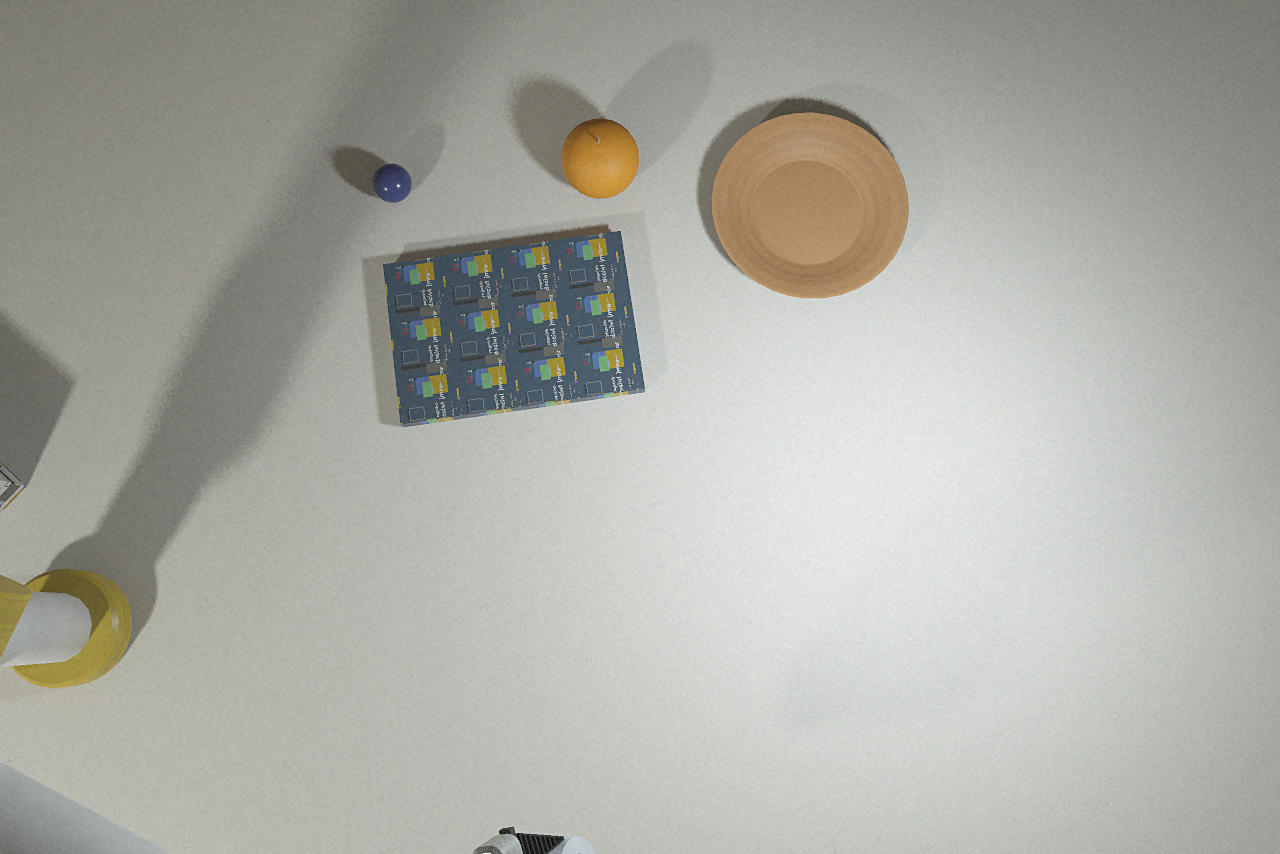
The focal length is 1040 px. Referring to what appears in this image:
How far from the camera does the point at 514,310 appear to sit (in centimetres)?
104.3

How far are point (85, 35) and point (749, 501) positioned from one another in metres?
0.867

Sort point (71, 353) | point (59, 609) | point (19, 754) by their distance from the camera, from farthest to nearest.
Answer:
1. point (71, 353)
2. point (19, 754)
3. point (59, 609)

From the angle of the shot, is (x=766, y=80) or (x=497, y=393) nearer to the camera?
(x=497, y=393)

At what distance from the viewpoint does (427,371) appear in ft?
3.383

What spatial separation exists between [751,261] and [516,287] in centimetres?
24.0

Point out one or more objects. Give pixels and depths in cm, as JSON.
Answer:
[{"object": "book", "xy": [512, 329], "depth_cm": 103.9}]

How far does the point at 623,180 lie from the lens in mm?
1035

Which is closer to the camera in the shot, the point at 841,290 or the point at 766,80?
the point at 841,290

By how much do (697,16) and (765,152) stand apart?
0.177m

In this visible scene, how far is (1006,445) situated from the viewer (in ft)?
3.401

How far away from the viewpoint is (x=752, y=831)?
97.0 centimetres

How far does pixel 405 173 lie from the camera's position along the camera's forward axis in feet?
3.464

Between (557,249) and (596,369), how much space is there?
5.19 inches

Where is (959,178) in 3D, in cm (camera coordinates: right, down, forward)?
(33.6, -26.1, 108.8)

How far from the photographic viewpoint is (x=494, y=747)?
3.225ft

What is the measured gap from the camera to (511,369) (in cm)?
103.2

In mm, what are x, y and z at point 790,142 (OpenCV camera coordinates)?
(157, -297, 1083)
